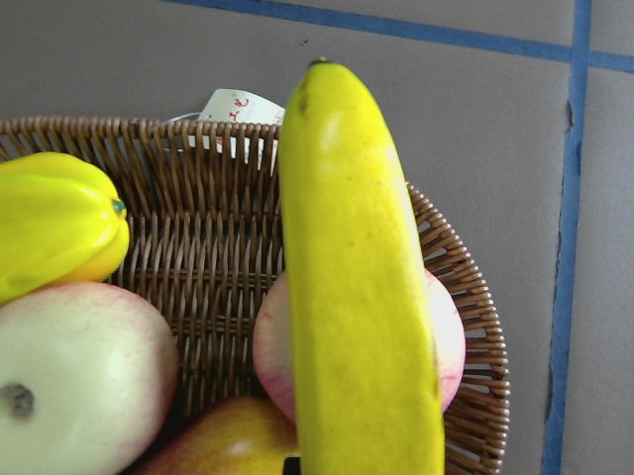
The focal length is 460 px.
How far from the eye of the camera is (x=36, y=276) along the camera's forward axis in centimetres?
17.3

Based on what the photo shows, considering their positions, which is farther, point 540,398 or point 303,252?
point 540,398

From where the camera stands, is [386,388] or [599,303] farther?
[599,303]

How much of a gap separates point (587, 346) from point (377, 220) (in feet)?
0.646

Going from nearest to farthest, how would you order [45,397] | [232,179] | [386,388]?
1. [386,388]
2. [45,397]
3. [232,179]

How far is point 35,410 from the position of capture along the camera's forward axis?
154 millimetres

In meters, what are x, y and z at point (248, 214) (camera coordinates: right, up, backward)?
(-0.035, 0.011, -0.232)

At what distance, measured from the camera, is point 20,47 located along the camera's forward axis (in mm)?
256

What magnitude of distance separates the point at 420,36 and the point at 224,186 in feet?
0.470

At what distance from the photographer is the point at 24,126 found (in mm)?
201

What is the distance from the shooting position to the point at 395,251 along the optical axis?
0.344 feet

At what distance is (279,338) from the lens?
6.48 inches

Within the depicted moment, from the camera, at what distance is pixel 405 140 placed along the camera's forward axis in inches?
9.98

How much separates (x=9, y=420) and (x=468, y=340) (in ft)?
0.588

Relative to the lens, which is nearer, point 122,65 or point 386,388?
point 386,388

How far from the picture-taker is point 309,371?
10.4 centimetres

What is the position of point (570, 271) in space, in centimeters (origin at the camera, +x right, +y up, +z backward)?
(13.5, -1.9, -24.6)

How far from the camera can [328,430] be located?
0.101 m

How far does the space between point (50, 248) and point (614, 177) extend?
281 millimetres

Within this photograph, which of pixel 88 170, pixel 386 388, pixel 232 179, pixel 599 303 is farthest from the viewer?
pixel 599 303

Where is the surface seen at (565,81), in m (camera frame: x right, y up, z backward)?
(0.141, 0.088, -0.261)

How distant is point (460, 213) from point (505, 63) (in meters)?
0.092

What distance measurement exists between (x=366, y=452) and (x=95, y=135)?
17.5cm
